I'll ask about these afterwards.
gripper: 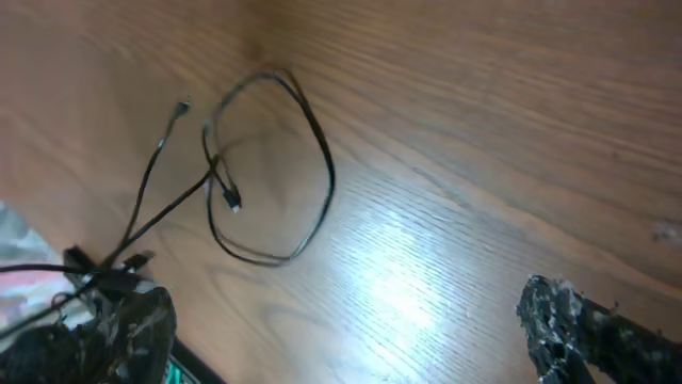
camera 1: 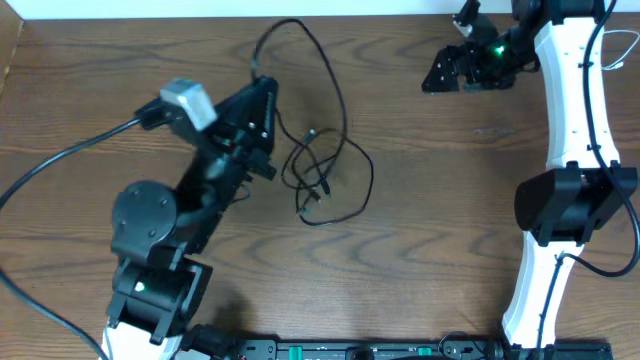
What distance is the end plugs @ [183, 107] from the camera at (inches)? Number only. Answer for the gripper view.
16.4
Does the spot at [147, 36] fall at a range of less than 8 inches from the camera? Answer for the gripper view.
no
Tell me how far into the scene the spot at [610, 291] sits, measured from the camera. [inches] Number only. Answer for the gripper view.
9.2
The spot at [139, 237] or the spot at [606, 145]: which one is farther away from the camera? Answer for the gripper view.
spot at [139, 237]
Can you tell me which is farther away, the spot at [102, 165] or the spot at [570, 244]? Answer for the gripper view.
spot at [102, 165]
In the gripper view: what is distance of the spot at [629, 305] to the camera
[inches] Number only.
9.1
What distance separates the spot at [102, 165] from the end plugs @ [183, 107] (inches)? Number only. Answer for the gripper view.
9.1
